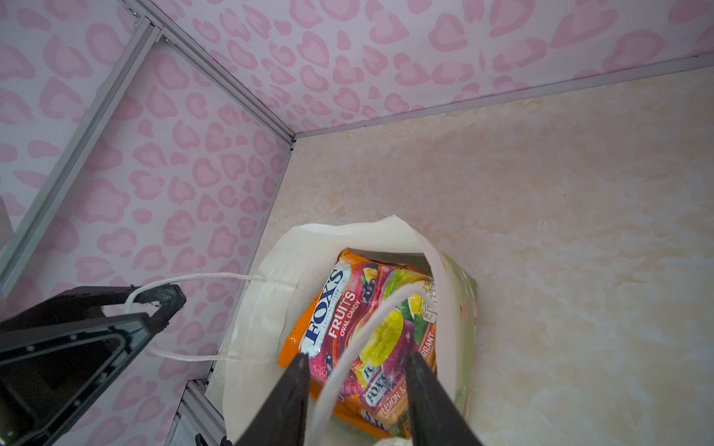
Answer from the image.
range to the spot at (265, 70) (inches): 24.2
measured distance the spot at (575, 154) to the spot at (582, 392) (inches): 11.5
depth of the spot at (629, 161) (inches): 12.8
farther-by the spot at (145, 54) vs the spot at (556, 157) (inches): 5.8
far object the spot at (575, 154) vs the spot at (582, 392): spot at (575, 154)
the spot at (519, 28) distance from viewpoint (inches): 14.8
